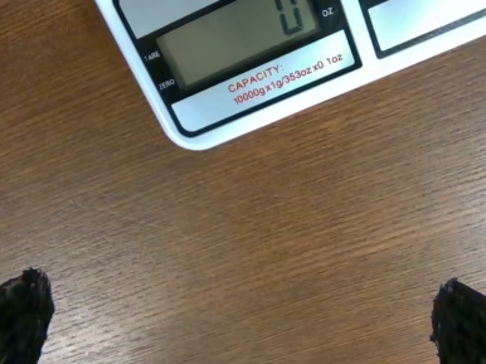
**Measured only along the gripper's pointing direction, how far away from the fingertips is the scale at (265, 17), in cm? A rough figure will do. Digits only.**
7

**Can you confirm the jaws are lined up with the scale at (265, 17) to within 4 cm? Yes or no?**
No.

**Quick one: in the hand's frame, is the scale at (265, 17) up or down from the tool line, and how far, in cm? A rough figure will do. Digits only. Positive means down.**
-5

